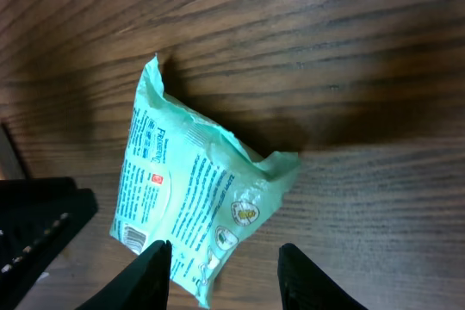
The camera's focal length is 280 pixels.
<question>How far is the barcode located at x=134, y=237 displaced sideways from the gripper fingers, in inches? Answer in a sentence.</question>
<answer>Laterally, the barcode located at x=134, y=237 lies away from the gripper tips by 2.0 inches left.</answer>
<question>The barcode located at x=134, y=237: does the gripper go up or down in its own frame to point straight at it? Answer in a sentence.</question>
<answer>For pointing at the barcode located at x=134, y=237, the required vertical shift in the gripper's frame is down.</answer>
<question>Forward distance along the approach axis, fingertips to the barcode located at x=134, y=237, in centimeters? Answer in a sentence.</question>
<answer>Depth-wise, along the approach, the barcode located at x=134, y=237 lies in front of the fingers by 5.0 centimeters.</answer>
